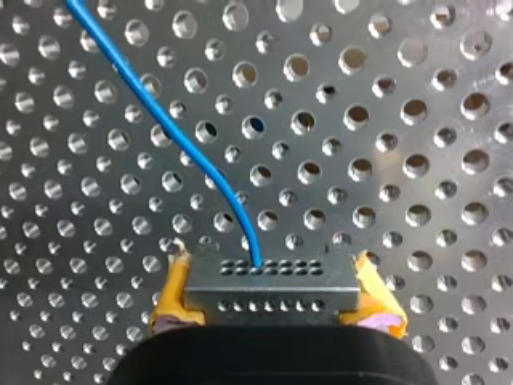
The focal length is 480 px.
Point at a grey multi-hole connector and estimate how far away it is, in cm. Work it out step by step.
Pixel: (292, 292)
Edge pixels: (186, 289), (358, 291)
Apparent size = sqrt((358 - 186)^2 + (291 - 289)^2) = 172 px
Actual size ≈ 4.0 cm
Distance from the camera = focal length * actual size / apparent size = 480 * 4.0 / 172 = 11.2 cm
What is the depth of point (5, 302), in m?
0.261
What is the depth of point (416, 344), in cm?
21.4
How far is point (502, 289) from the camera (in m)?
0.192
